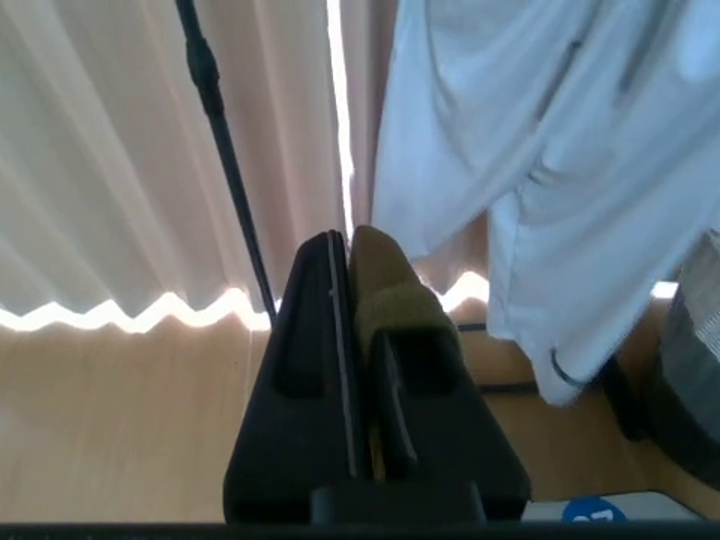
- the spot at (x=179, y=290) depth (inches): 50.3
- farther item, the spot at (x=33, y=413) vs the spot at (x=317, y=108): spot at (x=33, y=413)
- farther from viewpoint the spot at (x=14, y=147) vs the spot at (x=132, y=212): spot at (x=132, y=212)
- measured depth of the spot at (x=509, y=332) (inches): 39.6
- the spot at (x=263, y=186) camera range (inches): 40.5
